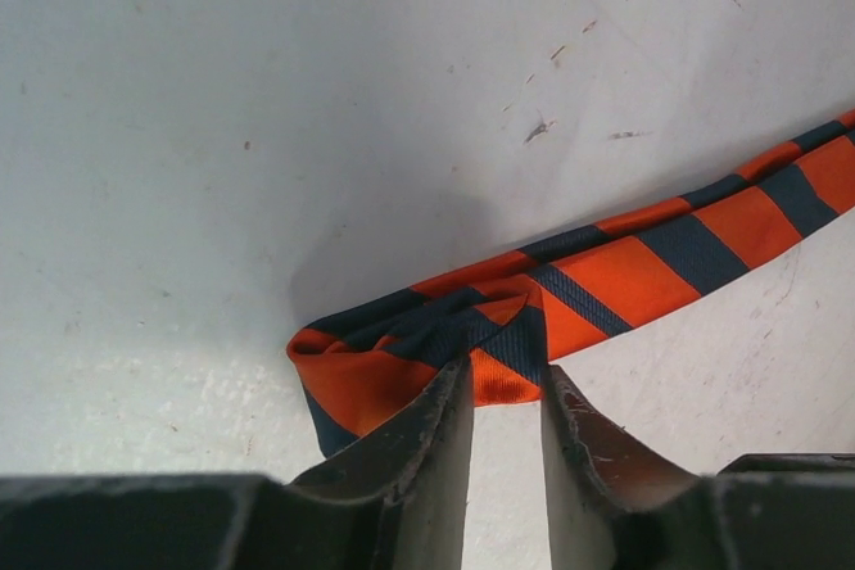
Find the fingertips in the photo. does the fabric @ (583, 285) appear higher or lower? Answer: The fabric @ (583, 285) is higher in the photo.
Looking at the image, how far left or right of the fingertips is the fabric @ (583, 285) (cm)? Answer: Relative to the jaws, the side-to-side position of the fabric is 2.6 cm to the right.
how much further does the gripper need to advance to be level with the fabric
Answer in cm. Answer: The remaining forward travel before the fingers are even with the fabric is 3.4 cm.
